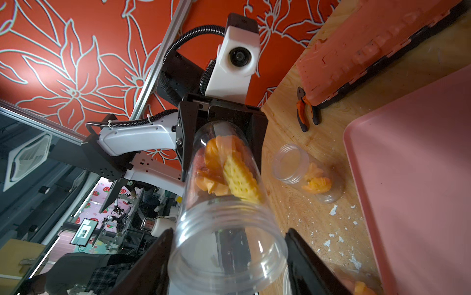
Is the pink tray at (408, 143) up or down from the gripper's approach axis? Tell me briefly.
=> Go down.
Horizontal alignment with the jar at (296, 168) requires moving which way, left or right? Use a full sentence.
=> In the photo, the jar at (296, 168) is found to the right of the gripper.
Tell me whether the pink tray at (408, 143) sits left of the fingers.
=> no
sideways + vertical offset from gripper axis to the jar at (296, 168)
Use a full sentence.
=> It's 10.3 centimeters right and 6.0 centimeters down in the gripper's frame.
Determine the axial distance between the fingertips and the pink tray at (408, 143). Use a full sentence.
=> The gripper's remaining advance to be level with the pink tray at (408, 143) is 16.6 centimeters.
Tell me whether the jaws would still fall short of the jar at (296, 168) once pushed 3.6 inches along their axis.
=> yes
